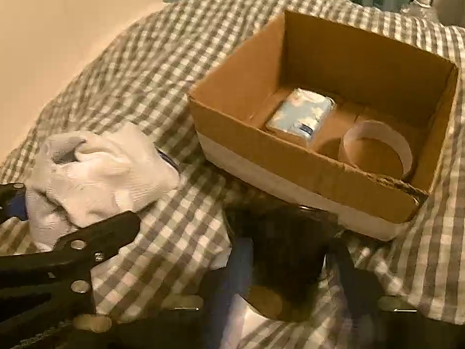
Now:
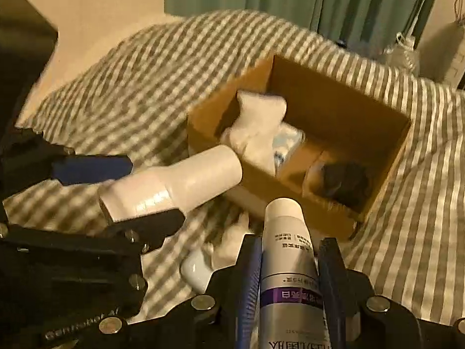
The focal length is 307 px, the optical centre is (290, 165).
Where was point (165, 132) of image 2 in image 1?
[168, 119]
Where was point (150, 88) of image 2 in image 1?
[147, 74]
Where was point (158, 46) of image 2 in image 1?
[154, 30]
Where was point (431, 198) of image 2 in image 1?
out of view
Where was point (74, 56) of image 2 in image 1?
[73, 61]
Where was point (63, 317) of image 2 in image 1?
on the gripper
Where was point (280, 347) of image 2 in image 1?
moved
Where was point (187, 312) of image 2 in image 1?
on the gripper
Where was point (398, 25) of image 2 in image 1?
out of view
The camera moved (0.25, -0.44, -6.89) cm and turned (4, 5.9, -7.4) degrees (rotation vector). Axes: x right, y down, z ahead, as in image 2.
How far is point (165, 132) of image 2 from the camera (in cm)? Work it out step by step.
In image 1: (168, 119)
Lens distortion: too large to triangulate
Estimated depth ≈ 38.1 cm
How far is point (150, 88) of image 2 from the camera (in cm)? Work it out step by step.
In image 1: (147, 74)
Lens distortion: too large to triangulate
Estimated depth ≈ 41.0 cm
